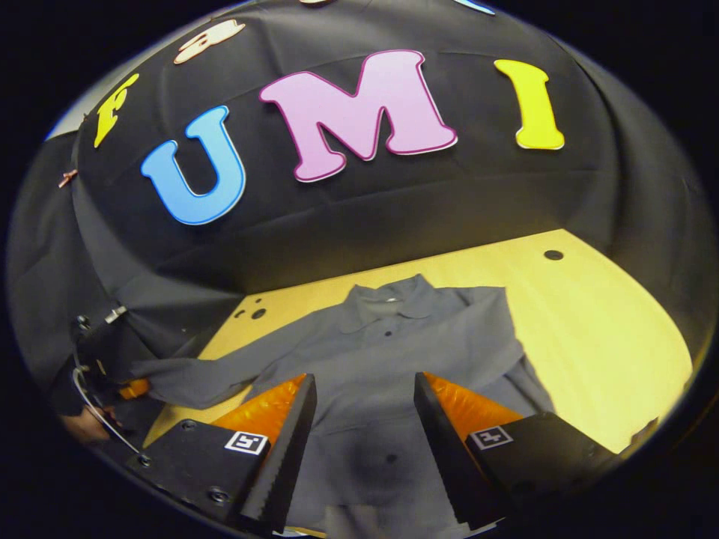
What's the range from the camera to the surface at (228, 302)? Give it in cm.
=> roughly 75.3 centimeters
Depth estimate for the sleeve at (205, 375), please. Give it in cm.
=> roughly 43.4 centimeters
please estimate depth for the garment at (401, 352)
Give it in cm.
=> roughly 37.4 centimeters
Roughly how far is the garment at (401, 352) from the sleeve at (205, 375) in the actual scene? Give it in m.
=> roughly 0.461 meters
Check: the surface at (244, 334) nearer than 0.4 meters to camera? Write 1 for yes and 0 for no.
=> 0
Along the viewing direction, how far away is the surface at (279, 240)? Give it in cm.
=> roughly 60.5 centimeters
